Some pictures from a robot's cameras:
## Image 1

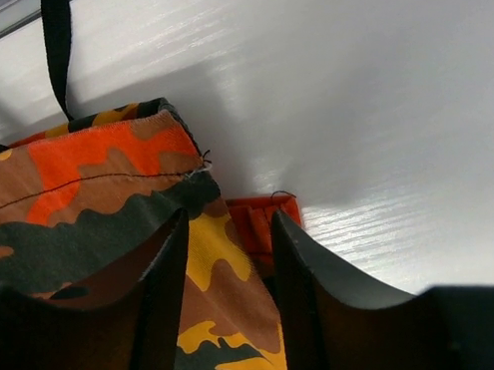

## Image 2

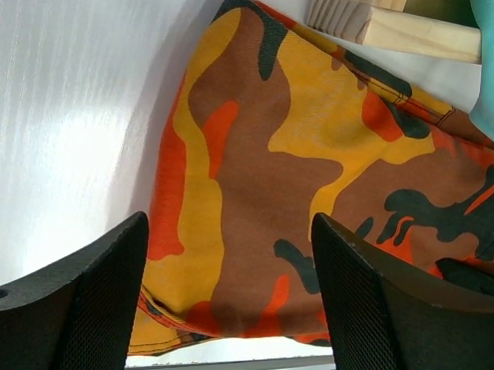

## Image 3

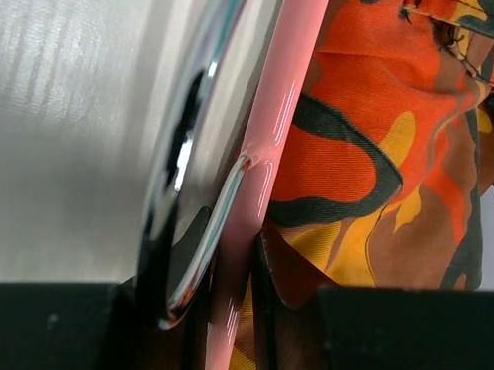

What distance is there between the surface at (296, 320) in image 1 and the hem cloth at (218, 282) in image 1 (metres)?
0.077
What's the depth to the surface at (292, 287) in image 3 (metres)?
0.079
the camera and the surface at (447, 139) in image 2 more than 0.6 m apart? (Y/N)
N
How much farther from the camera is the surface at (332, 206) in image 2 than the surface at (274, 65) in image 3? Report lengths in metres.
0.146
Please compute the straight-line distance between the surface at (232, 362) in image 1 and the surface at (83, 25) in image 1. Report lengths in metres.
0.167
